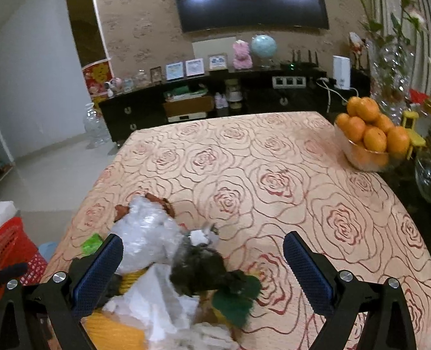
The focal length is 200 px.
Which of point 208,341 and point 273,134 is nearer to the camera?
point 208,341

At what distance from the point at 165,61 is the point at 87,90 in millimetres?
902

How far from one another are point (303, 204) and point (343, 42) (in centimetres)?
192.0

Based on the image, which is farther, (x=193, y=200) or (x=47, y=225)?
(x=47, y=225)

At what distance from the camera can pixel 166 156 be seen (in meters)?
0.470

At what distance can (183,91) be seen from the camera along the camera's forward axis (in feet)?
4.432

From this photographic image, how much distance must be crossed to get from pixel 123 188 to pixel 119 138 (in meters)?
1.254

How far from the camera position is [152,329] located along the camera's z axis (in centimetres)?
14.3

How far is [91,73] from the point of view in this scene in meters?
1.481

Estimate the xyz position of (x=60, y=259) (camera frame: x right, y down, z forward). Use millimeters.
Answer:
(-272, 149, 245)

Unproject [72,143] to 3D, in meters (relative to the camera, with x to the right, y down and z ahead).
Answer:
(-1.756, -0.413, 1.969)

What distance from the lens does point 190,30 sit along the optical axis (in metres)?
1.235

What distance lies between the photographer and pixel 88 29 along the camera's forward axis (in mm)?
1209

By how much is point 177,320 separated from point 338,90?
59.11 inches

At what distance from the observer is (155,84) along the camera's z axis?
4.166 feet

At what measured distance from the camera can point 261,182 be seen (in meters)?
0.350

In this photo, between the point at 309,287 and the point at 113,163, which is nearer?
the point at 309,287
